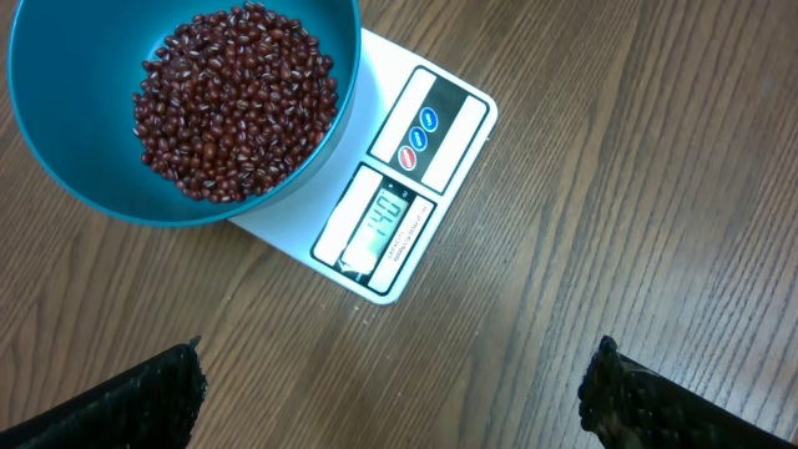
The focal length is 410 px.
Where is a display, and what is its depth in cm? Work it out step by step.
Location: (387, 211)
Endpoints: (352, 271), (394, 194)
Span in the image = sqrt((394 - 352)^2 + (271 - 194)^2) = 88 px
True span: about 5.5 cm
Distance from the camera = focal length * true span / span in the image = 410 * 5.5 / 88 = 25.6 cm
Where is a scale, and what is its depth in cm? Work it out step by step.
Location: (353, 223)
Endpoints: (310, 266), (427, 61)
Span in the image = sqrt((427 - 310)^2 + (266 - 61)^2) = 236 px
True span: about 15.1 cm
Distance from the camera = focal length * true span / span in the image = 410 * 15.1 / 236 = 26.2 cm
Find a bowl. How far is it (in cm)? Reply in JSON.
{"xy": [81, 43], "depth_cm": 21.4}
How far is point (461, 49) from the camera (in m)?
0.283
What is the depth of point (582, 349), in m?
0.259
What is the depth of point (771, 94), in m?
0.269
